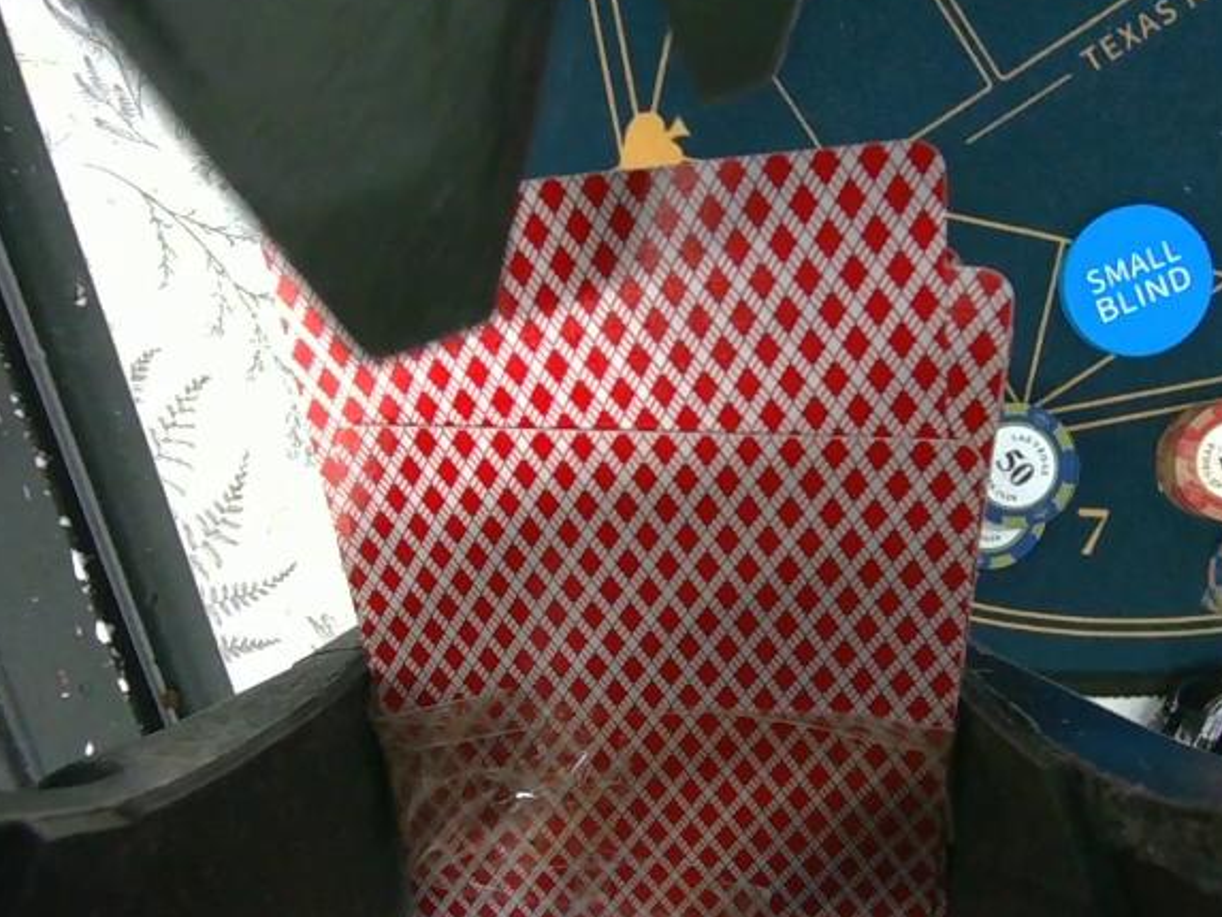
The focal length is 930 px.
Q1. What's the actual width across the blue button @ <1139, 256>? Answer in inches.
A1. 2.0 inches.

